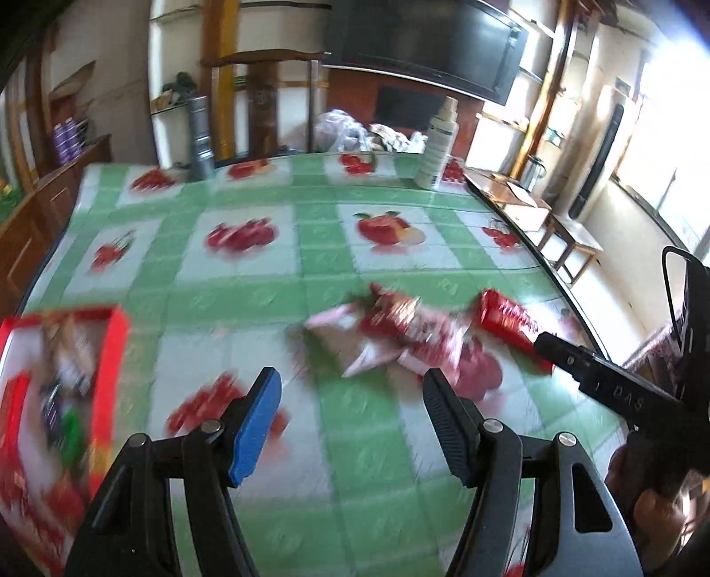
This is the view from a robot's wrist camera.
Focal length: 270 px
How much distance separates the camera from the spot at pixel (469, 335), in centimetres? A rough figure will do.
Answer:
Approximately 25 centimetres.
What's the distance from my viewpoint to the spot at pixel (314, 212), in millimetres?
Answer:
Approximately 347 millimetres.
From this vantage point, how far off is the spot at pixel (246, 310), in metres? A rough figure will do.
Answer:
Approximately 0.23 metres.
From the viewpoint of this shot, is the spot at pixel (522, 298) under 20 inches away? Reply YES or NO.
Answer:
YES.
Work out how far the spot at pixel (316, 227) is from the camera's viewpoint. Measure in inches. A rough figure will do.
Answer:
Approximately 13 inches.
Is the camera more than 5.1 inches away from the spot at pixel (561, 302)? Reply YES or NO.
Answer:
YES.
